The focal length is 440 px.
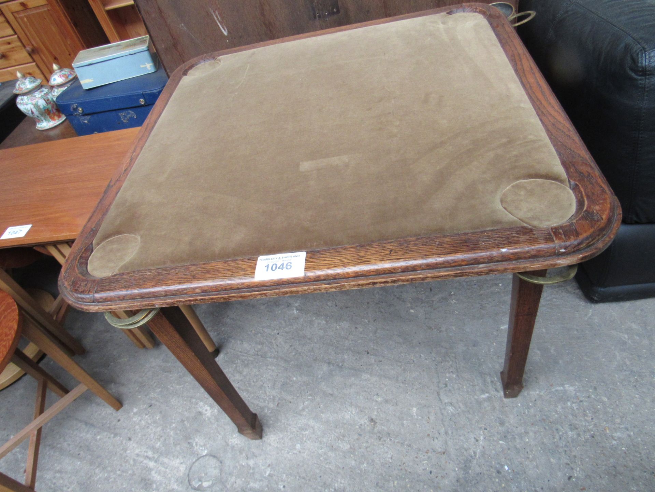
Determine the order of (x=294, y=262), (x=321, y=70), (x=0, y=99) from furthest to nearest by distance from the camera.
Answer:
(x=0, y=99), (x=321, y=70), (x=294, y=262)

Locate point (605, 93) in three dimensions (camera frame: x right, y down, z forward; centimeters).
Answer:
(70, -38, 111)

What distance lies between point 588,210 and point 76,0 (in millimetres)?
3497

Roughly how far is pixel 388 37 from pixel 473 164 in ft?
2.11

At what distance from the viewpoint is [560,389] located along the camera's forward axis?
4.23ft

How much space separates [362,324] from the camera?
1.61m

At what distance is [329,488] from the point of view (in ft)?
4.02

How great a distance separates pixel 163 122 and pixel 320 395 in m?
0.94

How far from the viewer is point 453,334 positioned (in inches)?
59.1

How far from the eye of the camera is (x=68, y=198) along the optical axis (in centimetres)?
140

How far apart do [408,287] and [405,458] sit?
2.10ft

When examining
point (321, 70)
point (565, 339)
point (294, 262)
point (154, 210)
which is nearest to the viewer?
point (294, 262)

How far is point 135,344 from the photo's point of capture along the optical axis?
1.70 meters

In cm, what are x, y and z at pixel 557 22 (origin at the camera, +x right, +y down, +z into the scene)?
(68, -66, 129)

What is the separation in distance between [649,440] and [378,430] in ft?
2.33

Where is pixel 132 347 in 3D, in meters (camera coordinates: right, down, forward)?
(-0.76, 0.40, 1.72)

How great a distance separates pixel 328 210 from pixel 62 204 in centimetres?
103

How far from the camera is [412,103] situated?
972mm

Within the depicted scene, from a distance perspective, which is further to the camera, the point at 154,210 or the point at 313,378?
the point at 313,378

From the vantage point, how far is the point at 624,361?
1309 millimetres

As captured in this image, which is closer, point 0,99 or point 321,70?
point 321,70

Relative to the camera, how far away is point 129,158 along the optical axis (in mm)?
1033

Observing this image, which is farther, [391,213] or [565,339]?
[565,339]
